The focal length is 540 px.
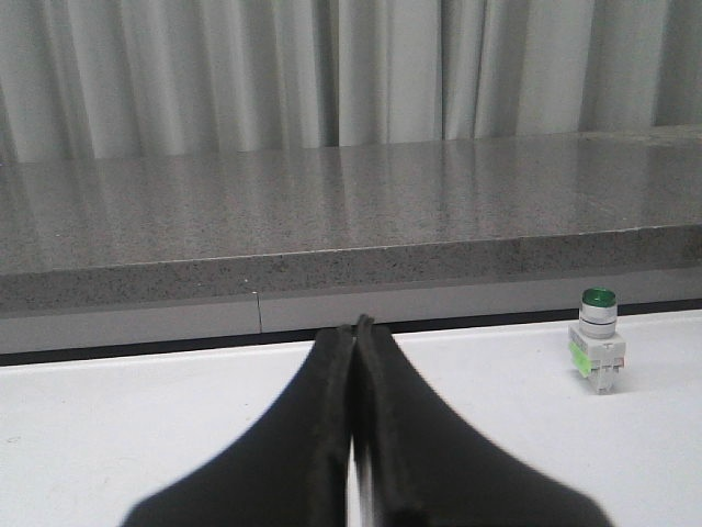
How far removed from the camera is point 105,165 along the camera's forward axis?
102.9 centimetres

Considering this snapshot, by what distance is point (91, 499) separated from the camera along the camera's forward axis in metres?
0.365

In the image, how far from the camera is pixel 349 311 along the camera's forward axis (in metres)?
0.548

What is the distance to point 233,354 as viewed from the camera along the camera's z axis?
532 millimetres

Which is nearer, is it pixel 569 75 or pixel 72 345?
pixel 72 345

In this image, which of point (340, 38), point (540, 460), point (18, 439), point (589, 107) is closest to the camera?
point (540, 460)

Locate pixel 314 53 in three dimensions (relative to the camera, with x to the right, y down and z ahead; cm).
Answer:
(-7.3, -35.6, 103.6)

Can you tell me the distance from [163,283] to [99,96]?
2.271ft

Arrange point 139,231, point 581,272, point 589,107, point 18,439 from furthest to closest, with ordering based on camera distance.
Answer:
point 589,107
point 139,231
point 581,272
point 18,439

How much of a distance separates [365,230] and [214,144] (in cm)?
65.5

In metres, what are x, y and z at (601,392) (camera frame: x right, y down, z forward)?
(0.201, 0.123, 0.437)

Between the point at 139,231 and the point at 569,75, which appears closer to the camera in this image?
the point at 139,231

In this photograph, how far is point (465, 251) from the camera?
1.707 ft

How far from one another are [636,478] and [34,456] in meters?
0.428

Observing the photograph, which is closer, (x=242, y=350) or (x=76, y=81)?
(x=242, y=350)

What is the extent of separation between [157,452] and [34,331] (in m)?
0.219

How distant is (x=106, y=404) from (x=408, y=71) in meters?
0.833

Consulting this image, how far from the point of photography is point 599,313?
41.9cm

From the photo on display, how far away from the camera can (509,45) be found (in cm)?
108.9

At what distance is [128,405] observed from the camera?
1.518 ft

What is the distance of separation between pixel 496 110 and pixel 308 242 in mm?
725

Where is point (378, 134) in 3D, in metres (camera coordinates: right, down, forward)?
(0.057, -0.221, 1.135)

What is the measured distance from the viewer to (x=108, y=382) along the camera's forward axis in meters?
0.498
